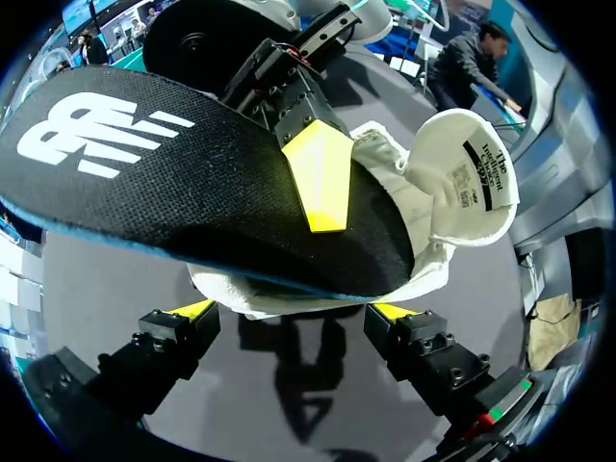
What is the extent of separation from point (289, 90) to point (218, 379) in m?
0.24

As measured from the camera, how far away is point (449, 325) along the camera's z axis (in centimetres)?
16.9

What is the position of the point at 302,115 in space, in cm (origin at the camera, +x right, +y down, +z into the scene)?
(0.0, -4.2, 6.6)

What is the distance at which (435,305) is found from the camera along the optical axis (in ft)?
0.59

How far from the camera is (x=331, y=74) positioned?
0.34 metres

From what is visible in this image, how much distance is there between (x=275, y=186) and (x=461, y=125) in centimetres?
9.2

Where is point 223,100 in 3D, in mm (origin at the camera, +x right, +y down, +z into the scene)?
(-49, -81, 102)

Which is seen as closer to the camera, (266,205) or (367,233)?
(266,205)

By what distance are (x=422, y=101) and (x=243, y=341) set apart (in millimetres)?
533

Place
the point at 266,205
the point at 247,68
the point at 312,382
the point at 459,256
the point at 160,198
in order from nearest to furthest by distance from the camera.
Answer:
the point at 160,198, the point at 266,205, the point at 247,68, the point at 312,382, the point at 459,256

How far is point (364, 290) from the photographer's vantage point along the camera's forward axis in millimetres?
81

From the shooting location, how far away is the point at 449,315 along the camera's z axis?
17.4 centimetres

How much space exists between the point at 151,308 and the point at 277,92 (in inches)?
9.36

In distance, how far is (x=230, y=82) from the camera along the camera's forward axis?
3.85 inches

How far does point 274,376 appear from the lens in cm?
15.5

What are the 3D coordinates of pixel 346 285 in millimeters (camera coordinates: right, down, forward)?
(17, 21, 75)

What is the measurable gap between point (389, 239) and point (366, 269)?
0.03 m

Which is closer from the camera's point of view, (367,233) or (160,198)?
(160,198)

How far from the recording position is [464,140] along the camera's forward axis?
0.07 meters

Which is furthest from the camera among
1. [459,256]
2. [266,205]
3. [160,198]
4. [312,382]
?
[459,256]

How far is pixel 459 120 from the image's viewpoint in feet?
0.21

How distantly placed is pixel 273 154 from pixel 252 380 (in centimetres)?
19.3

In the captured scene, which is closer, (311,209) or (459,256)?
(311,209)
